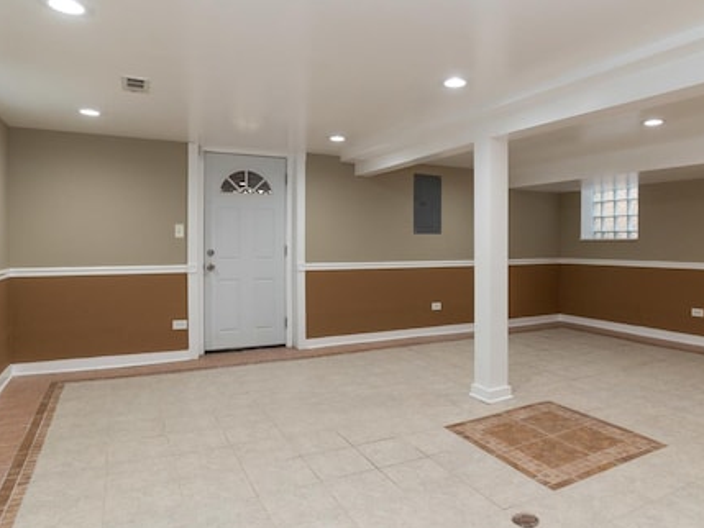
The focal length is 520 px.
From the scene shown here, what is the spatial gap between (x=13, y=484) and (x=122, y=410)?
3.68 feet

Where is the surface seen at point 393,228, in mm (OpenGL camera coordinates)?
(529, 446, -6408)

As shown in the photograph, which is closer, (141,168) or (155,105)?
(155,105)

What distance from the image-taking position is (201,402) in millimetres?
4146

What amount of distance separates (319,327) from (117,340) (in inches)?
80.0

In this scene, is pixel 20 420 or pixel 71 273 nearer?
pixel 20 420

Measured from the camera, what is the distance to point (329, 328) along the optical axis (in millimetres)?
6089

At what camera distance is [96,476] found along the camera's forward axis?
294 cm

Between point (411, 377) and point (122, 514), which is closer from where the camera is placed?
point (122, 514)

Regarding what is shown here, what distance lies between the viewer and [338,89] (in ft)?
11.5

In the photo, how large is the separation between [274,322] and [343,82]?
3380 mm

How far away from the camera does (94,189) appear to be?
5.21m

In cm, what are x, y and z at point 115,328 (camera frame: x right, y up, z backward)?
(-228, -62, -533)

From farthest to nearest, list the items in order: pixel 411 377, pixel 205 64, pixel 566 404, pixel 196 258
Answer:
pixel 196 258
pixel 411 377
pixel 566 404
pixel 205 64

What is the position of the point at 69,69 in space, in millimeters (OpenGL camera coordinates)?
(-1692, 1184, -3275)

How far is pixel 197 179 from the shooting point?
5.54 metres

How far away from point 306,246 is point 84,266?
2.17 metres

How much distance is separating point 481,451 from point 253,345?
3495 millimetres

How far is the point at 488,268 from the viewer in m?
3.92

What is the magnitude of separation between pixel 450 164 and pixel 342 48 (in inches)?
158

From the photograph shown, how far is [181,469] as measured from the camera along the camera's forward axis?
2980 mm

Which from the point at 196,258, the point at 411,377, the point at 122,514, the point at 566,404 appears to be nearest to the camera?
the point at 122,514

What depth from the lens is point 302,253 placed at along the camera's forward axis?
5.95 m
